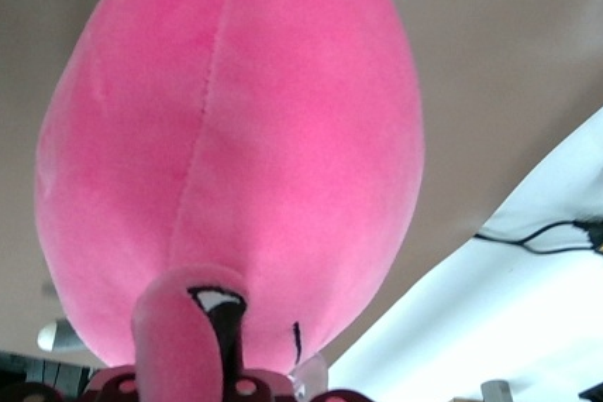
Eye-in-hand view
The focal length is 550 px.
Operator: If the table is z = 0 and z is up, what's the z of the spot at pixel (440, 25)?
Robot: It's 0.0 inches up.
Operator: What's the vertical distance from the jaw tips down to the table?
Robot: The drop is 16.9 inches.
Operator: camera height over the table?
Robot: The camera is at 19.5 inches.
